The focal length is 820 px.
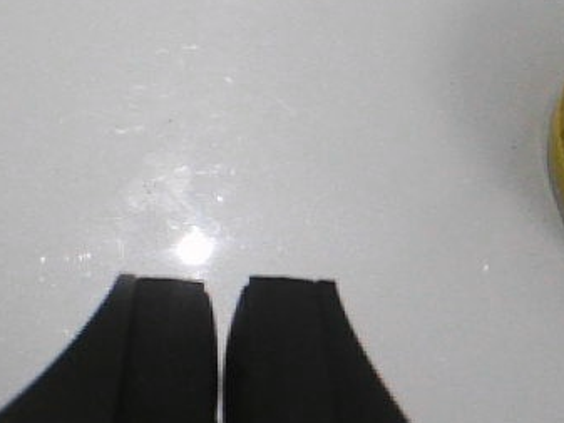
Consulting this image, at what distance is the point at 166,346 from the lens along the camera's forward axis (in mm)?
98

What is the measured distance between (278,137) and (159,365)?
0.347 m

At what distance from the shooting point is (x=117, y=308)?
4.04 inches

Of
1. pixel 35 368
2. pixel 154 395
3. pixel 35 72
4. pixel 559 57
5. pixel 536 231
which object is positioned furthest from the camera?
pixel 559 57

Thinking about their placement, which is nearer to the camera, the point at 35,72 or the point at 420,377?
the point at 420,377

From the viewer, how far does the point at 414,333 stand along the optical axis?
1.247 feet

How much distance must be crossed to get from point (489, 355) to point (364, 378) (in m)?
0.299

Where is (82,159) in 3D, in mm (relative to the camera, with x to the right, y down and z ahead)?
(-102, -27, 415)

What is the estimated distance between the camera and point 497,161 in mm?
440

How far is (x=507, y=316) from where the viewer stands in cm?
39.0

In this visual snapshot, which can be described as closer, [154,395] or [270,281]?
[154,395]

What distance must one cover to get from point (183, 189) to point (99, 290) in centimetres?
6.8

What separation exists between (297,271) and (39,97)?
171 millimetres

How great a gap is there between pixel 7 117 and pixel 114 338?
35.9 centimetres

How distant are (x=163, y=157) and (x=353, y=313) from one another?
12.6cm

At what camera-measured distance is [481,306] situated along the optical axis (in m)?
0.391

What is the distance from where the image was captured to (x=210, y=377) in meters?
0.093

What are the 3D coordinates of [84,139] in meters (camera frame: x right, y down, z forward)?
(-0.104, -0.038, 0.423)

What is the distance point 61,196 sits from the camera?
1.319 feet

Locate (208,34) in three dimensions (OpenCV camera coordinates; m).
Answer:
(-0.043, -0.104, 0.475)

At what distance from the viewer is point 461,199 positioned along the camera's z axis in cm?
42.4

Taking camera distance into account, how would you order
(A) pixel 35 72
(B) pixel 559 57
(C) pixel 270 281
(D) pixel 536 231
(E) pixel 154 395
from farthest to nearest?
1. (B) pixel 559 57
2. (A) pixel 35 72
3. (D) pixel 536 231
4. (C) pixel 270 281
5. (E) pixel 154 395

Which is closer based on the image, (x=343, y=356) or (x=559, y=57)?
(x=343, y=356)
